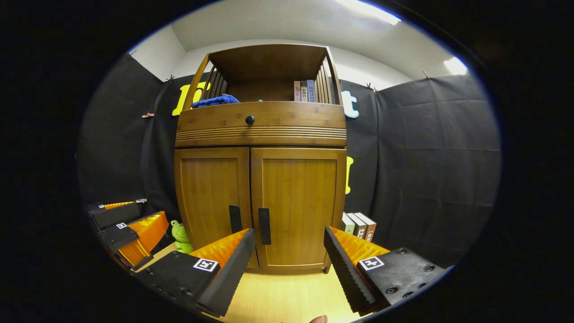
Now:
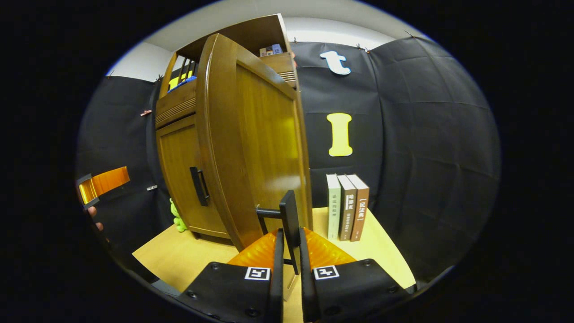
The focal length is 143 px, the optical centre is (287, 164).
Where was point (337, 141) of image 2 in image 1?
hidden
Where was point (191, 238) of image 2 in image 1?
hidden
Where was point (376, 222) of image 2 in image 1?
hidden
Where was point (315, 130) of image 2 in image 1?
hidden
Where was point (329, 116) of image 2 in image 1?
hidden
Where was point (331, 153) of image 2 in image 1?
hidden
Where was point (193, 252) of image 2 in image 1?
hidden
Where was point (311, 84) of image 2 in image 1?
hidden
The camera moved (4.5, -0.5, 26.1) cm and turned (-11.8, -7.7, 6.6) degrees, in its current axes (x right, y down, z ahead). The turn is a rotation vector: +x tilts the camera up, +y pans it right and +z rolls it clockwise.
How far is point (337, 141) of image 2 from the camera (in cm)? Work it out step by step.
Same point in image 1: hidden, so can't triangulate
Depth by eye ≈ 86.9 cm
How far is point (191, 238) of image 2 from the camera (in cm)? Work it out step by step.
Same point in image 1: hidden, so can't triangulate
Depth by eye ≈ 51.4 cm
